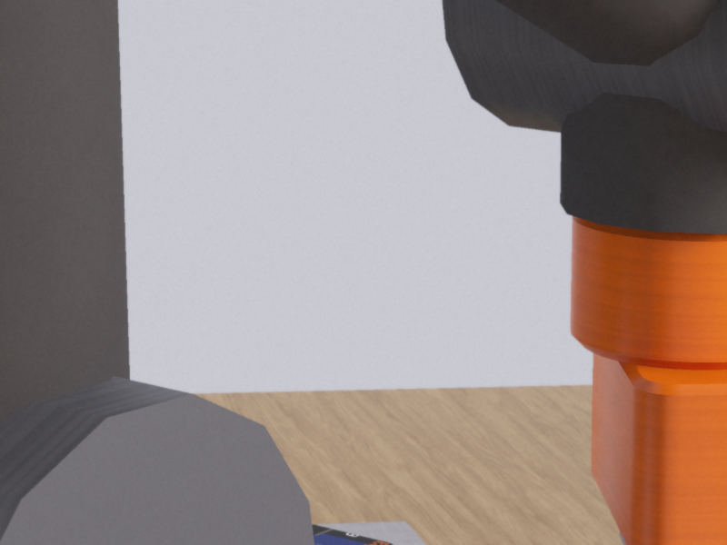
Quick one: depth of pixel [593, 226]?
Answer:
69cm
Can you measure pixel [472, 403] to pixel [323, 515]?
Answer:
96cm
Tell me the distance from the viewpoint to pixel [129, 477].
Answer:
43cm
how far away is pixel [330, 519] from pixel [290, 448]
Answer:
50cm
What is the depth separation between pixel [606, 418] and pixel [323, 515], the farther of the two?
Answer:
376cm
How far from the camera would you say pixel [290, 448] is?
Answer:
495cm
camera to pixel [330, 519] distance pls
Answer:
447cm
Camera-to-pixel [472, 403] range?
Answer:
538cm
